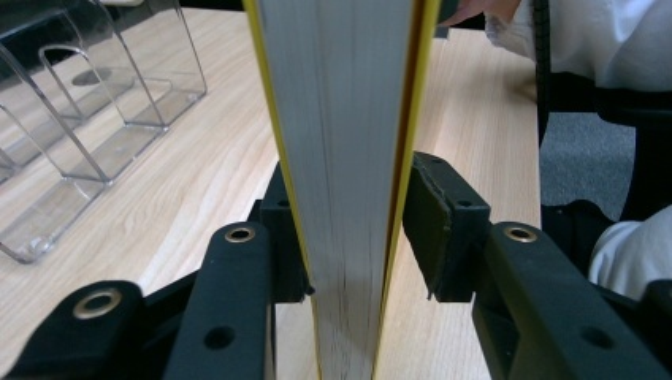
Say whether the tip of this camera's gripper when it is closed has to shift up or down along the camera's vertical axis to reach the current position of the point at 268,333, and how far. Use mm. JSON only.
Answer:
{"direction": "down", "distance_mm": 20}

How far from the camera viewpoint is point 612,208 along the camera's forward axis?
1.04 m

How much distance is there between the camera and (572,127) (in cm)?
132.0

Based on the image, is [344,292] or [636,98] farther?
[636,98]

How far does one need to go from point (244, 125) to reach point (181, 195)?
3.90 inches

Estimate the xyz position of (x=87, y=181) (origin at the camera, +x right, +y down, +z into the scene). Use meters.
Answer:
(-0.207, -0.008, 0.285)

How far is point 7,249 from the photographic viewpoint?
21.9 cm

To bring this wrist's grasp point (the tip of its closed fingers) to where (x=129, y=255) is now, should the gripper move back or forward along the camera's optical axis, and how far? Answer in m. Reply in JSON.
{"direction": "forward", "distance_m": 0.123}

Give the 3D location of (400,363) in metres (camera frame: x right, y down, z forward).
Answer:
(0.033, 0.090, 0.178)

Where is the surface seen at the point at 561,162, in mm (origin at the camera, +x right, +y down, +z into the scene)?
(784, -98, 1188)

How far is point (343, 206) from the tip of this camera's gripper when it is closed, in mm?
45

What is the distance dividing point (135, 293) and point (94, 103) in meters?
0.41

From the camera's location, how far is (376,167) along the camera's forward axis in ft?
0.20

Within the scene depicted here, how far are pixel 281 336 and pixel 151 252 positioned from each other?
0.372 feet

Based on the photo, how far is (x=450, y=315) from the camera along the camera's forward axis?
194mm

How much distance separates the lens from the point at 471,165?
11.02 inches

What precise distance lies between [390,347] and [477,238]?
12.7 centimetres

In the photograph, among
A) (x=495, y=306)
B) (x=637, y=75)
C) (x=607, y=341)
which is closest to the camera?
(x=607, y=341)

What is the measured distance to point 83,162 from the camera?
0.28 metres

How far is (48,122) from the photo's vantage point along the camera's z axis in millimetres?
243

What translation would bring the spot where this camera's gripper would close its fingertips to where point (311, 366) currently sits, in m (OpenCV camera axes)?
(-0.023, 0.091, 0.068)

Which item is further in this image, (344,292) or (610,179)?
(610,179)

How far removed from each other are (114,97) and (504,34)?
369 mm

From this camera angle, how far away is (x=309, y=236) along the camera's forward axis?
0.07 m

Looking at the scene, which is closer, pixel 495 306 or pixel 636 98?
pixel 495 306

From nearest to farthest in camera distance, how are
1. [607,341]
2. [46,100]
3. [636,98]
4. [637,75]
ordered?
[607,341] < [46,100] < [637,75] < [636,98]
